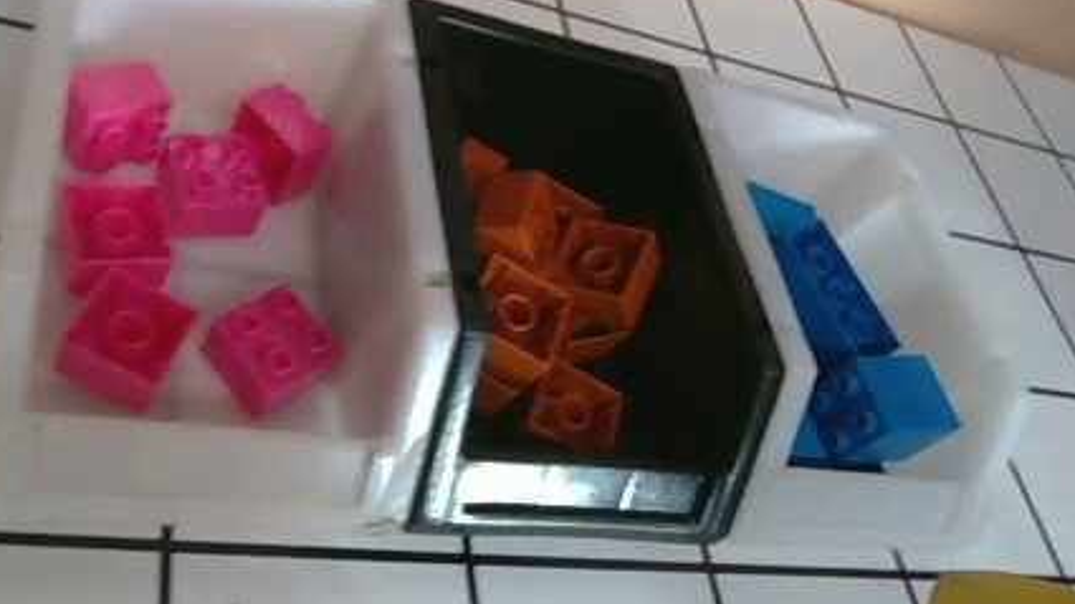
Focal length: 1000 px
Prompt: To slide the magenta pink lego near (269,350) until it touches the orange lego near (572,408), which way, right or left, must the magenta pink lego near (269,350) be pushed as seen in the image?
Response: Right

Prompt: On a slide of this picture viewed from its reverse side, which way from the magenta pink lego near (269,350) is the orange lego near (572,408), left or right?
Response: Left

